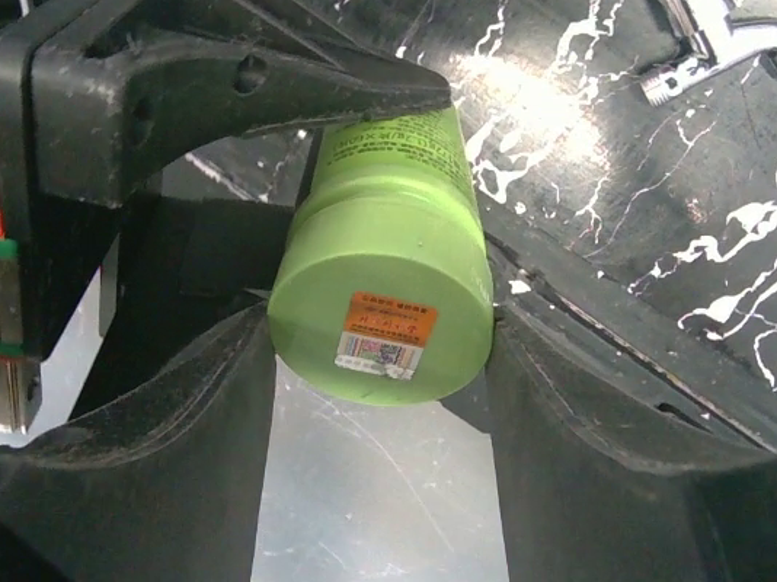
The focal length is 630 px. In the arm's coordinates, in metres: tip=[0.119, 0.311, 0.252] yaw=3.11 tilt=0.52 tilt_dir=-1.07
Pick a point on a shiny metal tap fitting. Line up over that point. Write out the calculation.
Shiny metal tap fitting: pixel (722, 40)
Going straight down, the gripper lands at: (383, 319)
Error right in the image ≈ 0.105 m
Error up in the image ≈ 0.041 m
Image right, in the arm's axes = (cos(yaw), sin(yaw)) = (cos(3.11), sin(3.11)) = (-1.000, 0.032)
Image up, in the arm's axes = (-sin(yaw), cos(yaw)) = (-0.032, -1.000)
Move = error right * image right + error up * image up = 0.105 * (-1.000, 0.032) + 0.041 * (-0.032, -1.000) = (-0.106, -0.038) m
New position = tip + move = (0.119, 0.311) + (-0.106, -0.038) = (0.013, 0.273) m
Distance to move = sqrt((-0.106)^2 + (-0.038)^2) = 0.113 m
Lined up already (within 0.02 m)? 0.113 >= 0.02, so no
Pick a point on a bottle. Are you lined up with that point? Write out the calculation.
Bottle: pixel (383, 282)
Going straight down, the gripper lands at: (383, 319)
Error right in the image ≈ 0.003 m
Error up in the image ≈ 0.015 m
Image right, in the arm's axes = (cos(yaw), sin(yaw)) = (cos(3.11), sin(3.11)) = (-1.000, 0.032)
Image up, in the arm's axes = (-sin(yaw), cos(yaw)) = (-0.032, -1.000)
Move = error right * image right + error up * image up = 0.003 * (-1.000, 0.032) + 0.015 * (-0.032, -1.000) = (-0.003, -0.015) m
New position = tip + move = (0.119, 0.311) + (-0.003, -0.015) = (0.116, 0.296) m
Distance to move = sqrt((-0.003)^2 + (-0.015)^2) = 0.015 m
Lined up (within 0.02 m)? 0.015 < 0.02, so yes
